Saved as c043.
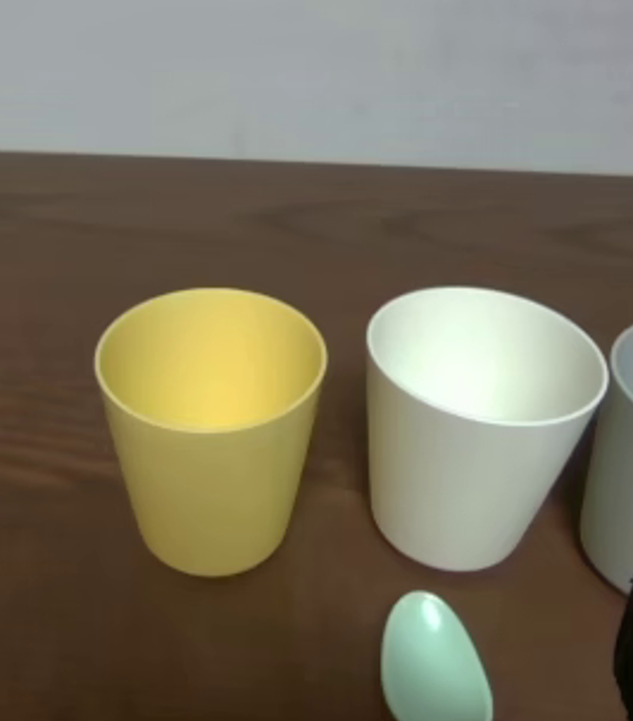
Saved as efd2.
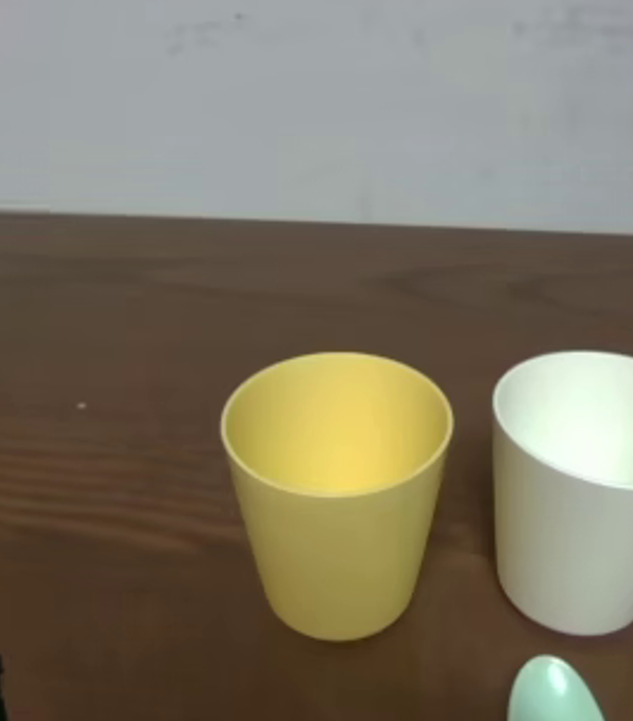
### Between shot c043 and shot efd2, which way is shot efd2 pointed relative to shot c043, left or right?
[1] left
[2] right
[1] left

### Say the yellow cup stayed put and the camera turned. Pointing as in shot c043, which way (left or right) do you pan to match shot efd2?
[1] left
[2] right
[1] left

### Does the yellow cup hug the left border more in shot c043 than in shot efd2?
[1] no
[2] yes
[2] yes

